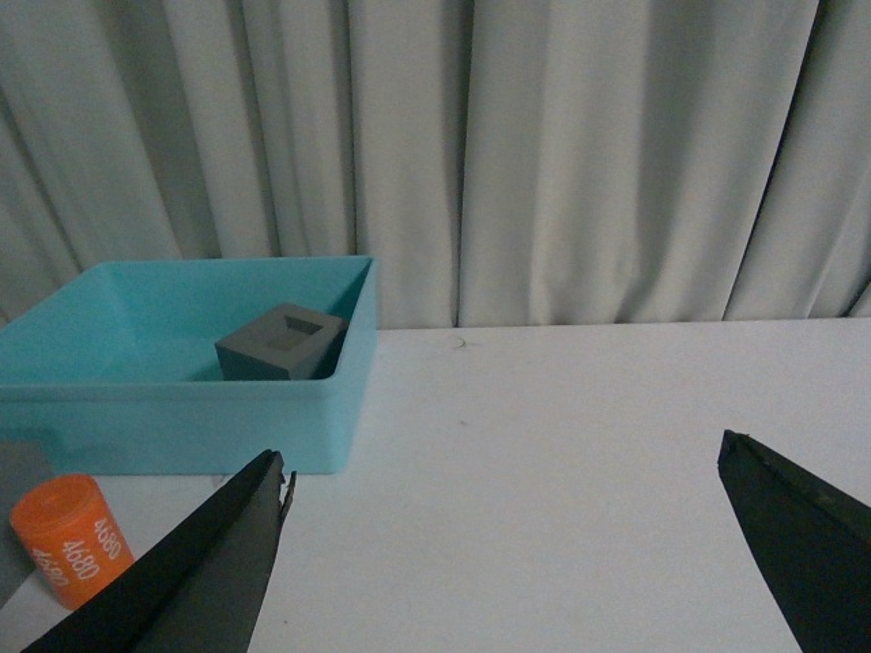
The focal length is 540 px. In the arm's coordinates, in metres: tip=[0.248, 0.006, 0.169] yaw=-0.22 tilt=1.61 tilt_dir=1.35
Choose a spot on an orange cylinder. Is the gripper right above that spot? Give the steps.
Orange cylinder: at (70, 539)
Spot straight below the gripper: below the picture
Error right in the picture ≈ -0.232 m
Error up in the picture ≈ 0.148 m
Picture right, in the arm's axes = (cos(yaw), sin(yaw)) = (cos(-0.22), sin(-0.22)) = (0.976, -0.218)
Picture up, in the arm's axes = (-sin(yaw), cos(yaw)) = (0.218, 0.976)
Move = error right × picture right + error up × picture up = -0.232 × (0.976, -0.218) + 0.148 × (0.218, 0.976) = (-0.194, 0.195) m
New position = tip + move = (0.248, 0.006) + (-0.194, 0.195) = (0.054, 0.201) m
Distance to move = √((-0.194)² + 0.195²) = 0.275 m
Lined up (within 0.02 m)? 0.275 ≥ 0.02, so no
